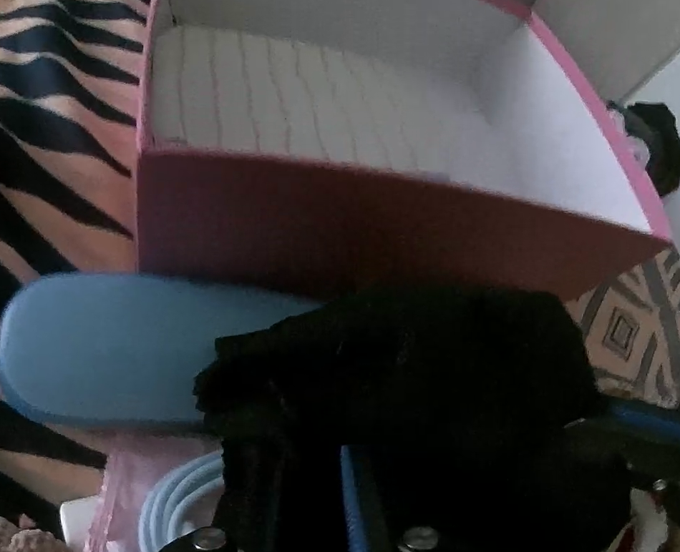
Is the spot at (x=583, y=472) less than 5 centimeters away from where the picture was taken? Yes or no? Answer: no
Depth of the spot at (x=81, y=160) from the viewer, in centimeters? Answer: I'd say 20.2 centimeters.
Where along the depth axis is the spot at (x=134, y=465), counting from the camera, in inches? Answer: Its depth is about 5.3 inches.
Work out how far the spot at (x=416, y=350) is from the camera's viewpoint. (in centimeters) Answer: The camera is 13.1 centimeters from the spot at (x=416, y=350).
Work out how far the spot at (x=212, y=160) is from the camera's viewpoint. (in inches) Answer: Roughly 4.4 inches.
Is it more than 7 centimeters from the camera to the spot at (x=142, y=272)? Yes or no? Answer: yes
